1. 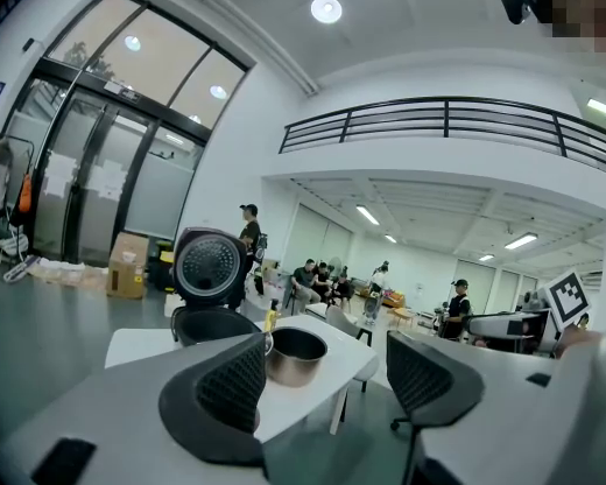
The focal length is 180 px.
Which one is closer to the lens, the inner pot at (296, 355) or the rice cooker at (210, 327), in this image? the rice cooker
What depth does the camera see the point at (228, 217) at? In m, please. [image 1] 3.23 m
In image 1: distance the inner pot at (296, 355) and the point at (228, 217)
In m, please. 3.03 m
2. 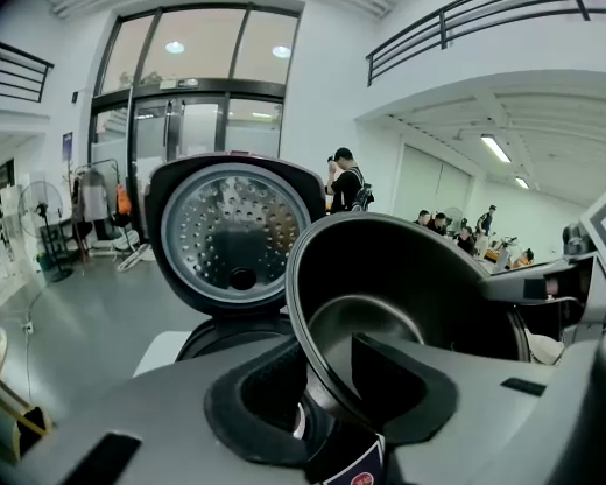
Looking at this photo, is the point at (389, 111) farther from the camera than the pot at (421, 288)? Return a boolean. true
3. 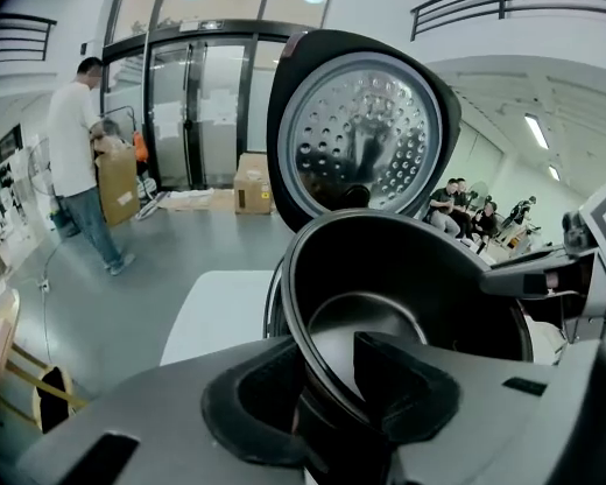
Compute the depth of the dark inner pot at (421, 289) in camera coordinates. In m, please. 0.16 m
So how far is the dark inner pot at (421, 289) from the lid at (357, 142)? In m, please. 0.19 m
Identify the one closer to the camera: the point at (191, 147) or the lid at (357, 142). the lid at (357, 142)
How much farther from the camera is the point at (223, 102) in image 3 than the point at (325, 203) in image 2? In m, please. 1.89 m
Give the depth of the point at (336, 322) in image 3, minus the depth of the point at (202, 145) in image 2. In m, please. -2.31 m
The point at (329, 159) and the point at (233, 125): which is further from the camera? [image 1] the point at (233, 125)
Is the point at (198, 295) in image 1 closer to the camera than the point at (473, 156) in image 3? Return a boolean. true
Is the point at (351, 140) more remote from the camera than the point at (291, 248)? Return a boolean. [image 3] true
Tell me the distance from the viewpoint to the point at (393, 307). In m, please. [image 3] 0.17 m
